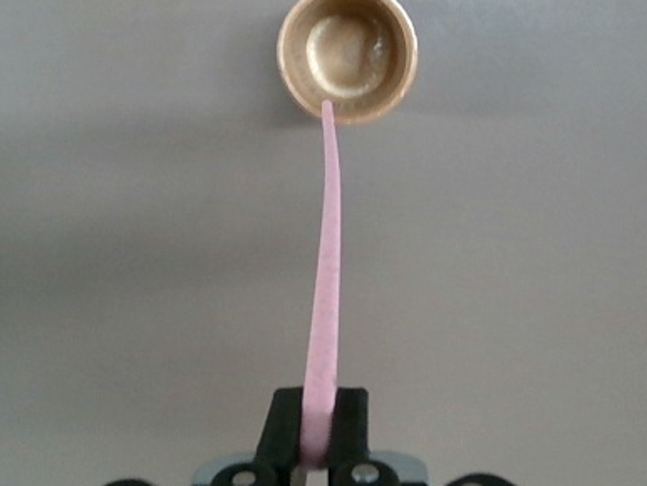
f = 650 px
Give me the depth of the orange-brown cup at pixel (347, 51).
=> 46.9 cm
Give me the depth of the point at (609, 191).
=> 50.0 cm
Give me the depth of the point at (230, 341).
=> 55.4 cm
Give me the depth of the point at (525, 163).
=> 49.7 cm
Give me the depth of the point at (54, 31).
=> 48.5 cm
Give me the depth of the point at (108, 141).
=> 50.8 cm
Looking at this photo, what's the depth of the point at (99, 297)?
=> 54.7 cm
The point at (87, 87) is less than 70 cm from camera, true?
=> yes
